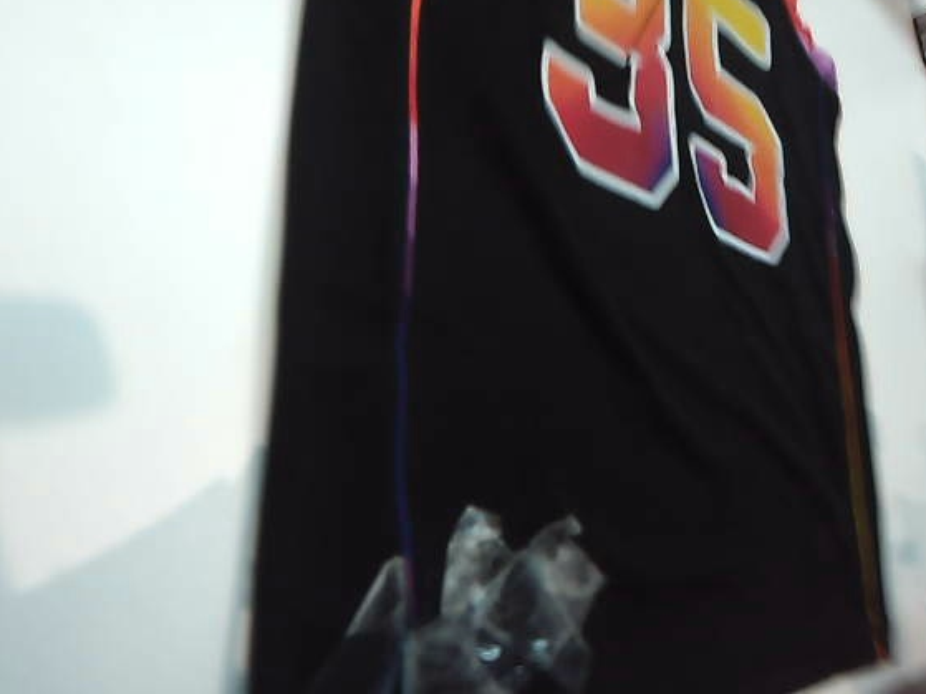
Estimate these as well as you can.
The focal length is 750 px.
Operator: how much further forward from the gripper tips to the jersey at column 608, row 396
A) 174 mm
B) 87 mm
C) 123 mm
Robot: A
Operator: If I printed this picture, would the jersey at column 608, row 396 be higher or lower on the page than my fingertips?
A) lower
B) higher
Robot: B
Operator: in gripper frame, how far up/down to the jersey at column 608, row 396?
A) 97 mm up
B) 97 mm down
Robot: B
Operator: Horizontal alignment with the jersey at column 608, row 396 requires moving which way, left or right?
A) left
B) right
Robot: B
